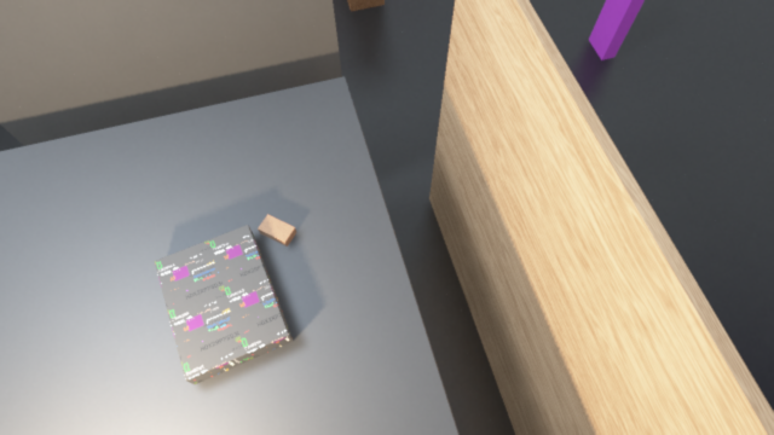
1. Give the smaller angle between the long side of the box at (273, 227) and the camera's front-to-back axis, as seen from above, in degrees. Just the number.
61
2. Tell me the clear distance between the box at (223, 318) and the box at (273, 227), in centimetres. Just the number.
1.3
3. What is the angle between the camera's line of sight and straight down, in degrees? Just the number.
27
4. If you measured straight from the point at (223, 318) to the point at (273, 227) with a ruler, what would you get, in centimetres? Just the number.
20.9
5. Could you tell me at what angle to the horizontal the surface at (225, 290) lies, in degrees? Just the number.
0
